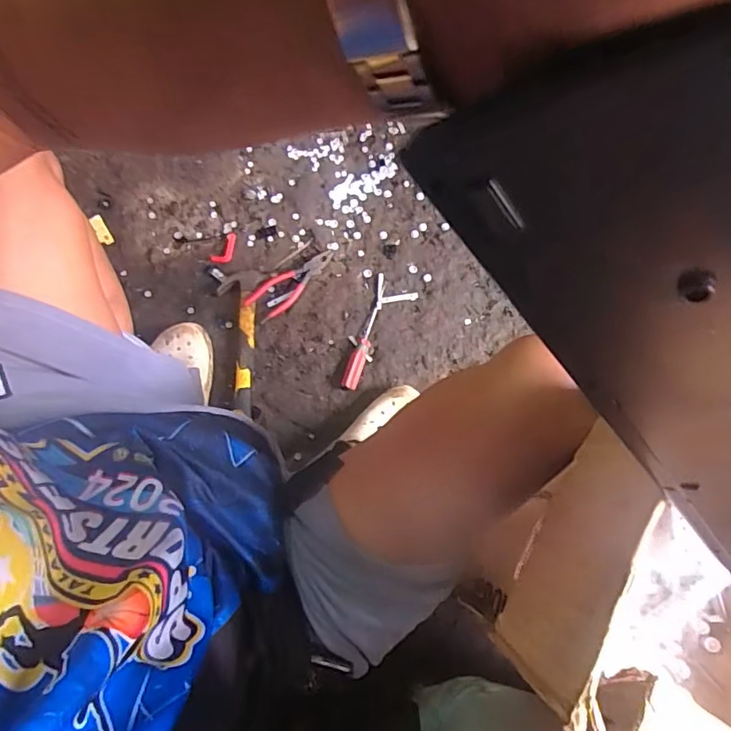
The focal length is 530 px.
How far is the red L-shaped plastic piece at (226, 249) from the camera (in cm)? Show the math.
Edges: (235, 233), (213, 263)
Physical size across the view ~ 6.6 cm
Apparent size = sqrt((235 - 213)**2 + (263 - 233)**2) = 37 px
Depth = focal length * physical size / apparent size = 530 * 6.6 / 37 = 94.5 cm
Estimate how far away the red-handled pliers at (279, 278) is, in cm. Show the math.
Edges: (264, 318), (333, 252)
Physical size across the view ~ 16.4 cm
Apparent size = sqrt((333 - 264)**2 + (318 - 252)**2) = 95 px
Depth = focal length * physical size / apparent size = 530 * 16.4 / 95 = 91.5 cm
